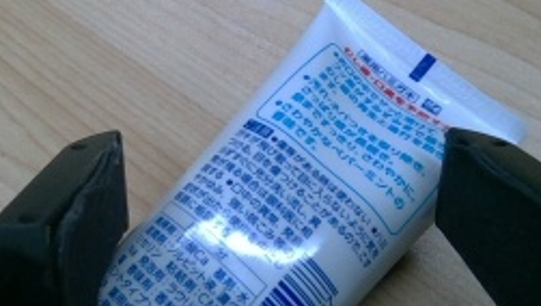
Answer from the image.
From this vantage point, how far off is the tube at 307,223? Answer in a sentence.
The tube at 307,223 sits 9.3 centimeters from the camera.
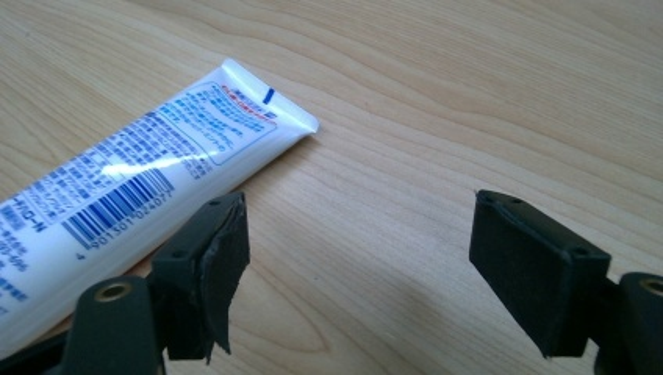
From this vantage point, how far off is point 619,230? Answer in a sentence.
Point 619,230 sits 13.5 centimeters from the camera.
